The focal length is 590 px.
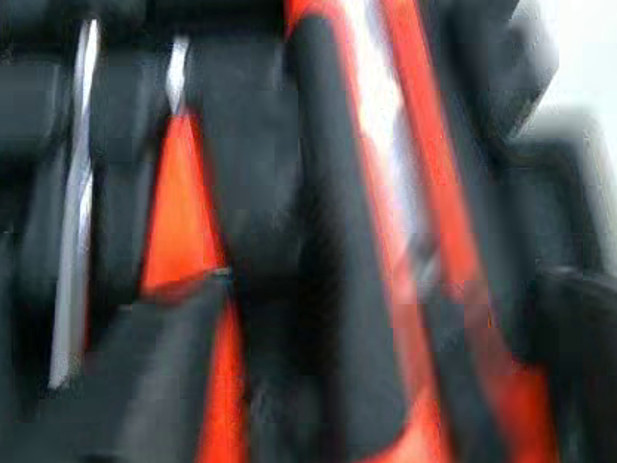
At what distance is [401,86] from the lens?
4.30 inches

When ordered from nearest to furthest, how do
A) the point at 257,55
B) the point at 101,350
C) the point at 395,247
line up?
1. the point at 101,350
2. the point at 395,247
3. the point at 257,55

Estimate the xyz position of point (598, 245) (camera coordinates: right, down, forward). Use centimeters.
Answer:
(5.1, 0.2, 10.0)

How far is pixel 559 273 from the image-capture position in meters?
0.096

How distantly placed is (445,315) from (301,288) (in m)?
0.025

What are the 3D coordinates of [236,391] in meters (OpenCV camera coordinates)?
(-0.012, 0.026, 0.094)

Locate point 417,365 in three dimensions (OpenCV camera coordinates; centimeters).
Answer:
(1.7, 2.1, 8.9)

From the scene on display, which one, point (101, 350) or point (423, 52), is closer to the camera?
point (101, 350)

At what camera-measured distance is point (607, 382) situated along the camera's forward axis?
0.079m

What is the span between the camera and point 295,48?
0.368ft

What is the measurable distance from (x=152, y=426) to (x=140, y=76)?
71 millimetres

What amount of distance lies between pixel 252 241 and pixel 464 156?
41mm

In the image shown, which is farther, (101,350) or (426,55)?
(426,55)

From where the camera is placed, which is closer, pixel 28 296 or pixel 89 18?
pixel 28 296

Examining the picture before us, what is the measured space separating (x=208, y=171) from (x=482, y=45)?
0.057m

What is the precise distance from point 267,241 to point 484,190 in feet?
0.128

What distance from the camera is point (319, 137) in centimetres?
10.3

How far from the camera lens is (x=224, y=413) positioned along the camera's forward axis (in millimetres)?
90

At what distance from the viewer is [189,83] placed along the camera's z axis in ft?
0.373

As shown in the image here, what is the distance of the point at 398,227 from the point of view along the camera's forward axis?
9.8 centimetres

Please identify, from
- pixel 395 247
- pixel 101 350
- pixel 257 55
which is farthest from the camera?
pixel 257 55

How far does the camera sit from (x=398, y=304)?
9.2cm

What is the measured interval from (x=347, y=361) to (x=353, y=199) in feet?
0.088
